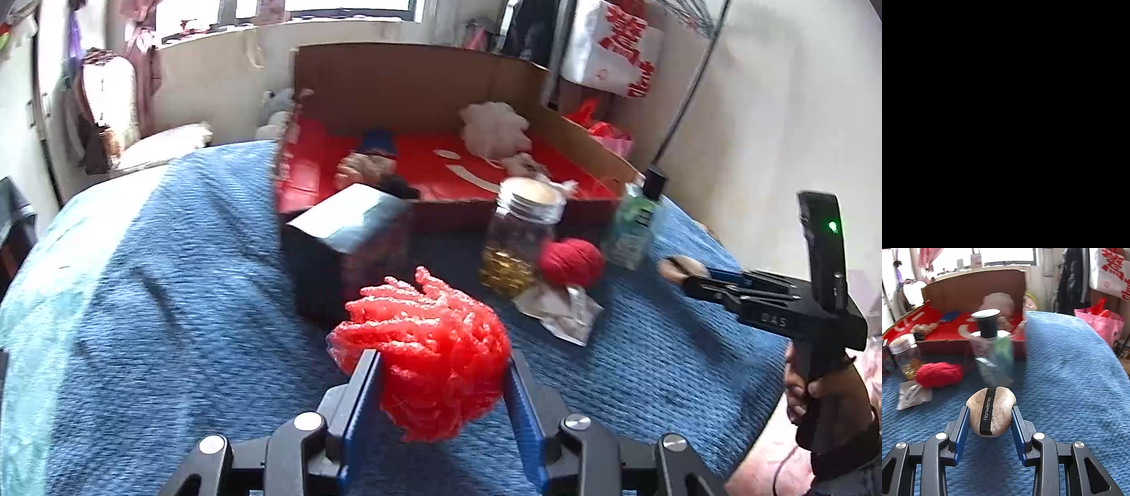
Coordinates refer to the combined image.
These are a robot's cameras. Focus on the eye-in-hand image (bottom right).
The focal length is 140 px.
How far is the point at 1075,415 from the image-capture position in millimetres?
148

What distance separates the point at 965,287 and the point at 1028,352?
1.029 ft

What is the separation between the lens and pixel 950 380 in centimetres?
18.3

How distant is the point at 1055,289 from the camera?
55.58 inches

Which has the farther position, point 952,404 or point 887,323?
point 887,323

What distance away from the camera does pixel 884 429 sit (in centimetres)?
12.6

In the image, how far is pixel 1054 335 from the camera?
292 mm

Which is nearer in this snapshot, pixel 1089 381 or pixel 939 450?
pixel 939 450

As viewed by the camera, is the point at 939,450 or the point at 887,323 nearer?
the point at 939,450

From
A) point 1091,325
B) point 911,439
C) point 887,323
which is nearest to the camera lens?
point 911,439

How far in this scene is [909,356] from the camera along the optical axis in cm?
17.4

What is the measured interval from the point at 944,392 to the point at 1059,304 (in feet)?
3.46

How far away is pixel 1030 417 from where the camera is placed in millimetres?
153

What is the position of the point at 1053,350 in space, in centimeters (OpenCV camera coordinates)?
(9.2, -4.2, 25.1)

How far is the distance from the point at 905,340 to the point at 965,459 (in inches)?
7.06

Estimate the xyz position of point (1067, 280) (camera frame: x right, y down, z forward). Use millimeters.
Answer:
(473, -658, 758)

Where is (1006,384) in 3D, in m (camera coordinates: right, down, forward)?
(0.001, 0.017, 0.189)

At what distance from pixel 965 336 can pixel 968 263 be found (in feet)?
6.16

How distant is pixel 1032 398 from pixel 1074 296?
0.95 m

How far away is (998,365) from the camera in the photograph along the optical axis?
160mm

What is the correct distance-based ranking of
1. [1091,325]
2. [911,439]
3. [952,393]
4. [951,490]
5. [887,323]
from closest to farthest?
1. [951,490]
2. [911,439]
3. [952,393]
4. [1091,325]
5. [887,323]

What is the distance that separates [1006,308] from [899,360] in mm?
280

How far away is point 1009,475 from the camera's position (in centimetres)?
10.4
